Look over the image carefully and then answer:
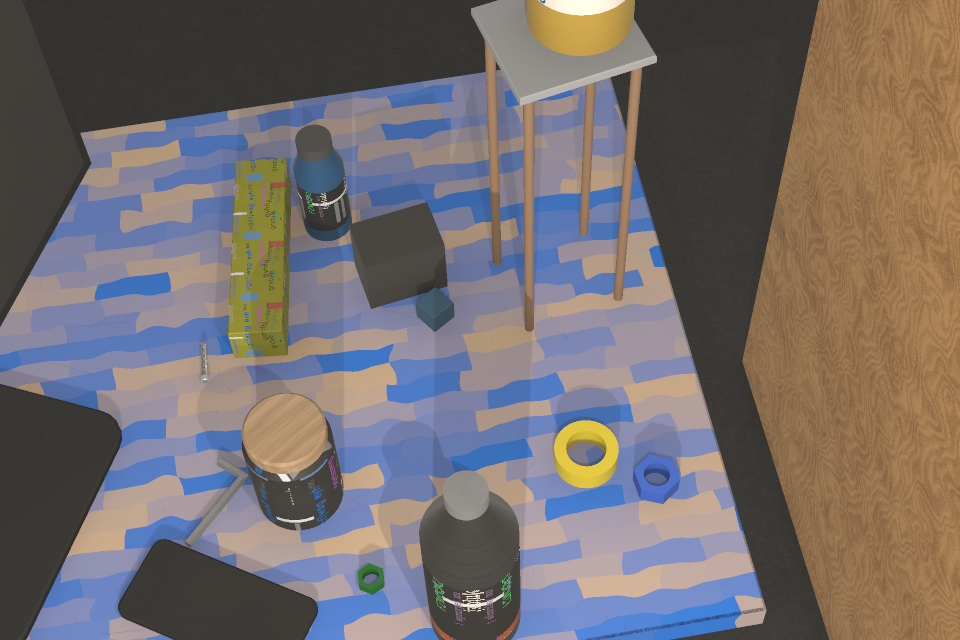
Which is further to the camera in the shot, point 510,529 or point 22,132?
point 22,132

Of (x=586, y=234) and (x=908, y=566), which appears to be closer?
(x=586, y=234)

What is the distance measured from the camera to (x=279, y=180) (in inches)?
54.51

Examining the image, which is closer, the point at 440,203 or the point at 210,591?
the point at 210,591

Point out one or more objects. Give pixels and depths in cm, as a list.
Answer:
- box (260, 259): 133.9 cm
- jar (292, 461): 115.3 cm

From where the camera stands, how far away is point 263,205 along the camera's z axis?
137.0 cm

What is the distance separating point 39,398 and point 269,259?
22.1cm

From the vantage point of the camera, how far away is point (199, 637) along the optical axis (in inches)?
46.74

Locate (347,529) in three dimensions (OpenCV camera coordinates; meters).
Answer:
(-0.104, 0.165, 1.242)

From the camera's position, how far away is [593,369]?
131.5cm

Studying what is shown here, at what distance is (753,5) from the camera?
7.916ft

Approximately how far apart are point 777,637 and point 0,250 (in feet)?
3.506

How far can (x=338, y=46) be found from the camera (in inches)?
94.11

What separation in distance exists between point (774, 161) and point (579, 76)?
1.215m

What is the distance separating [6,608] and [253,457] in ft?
0.763

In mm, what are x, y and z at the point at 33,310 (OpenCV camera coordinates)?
(-386, -8, 1364)

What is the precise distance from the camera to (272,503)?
1204 millimetres

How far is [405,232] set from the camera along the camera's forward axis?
52.02 inches
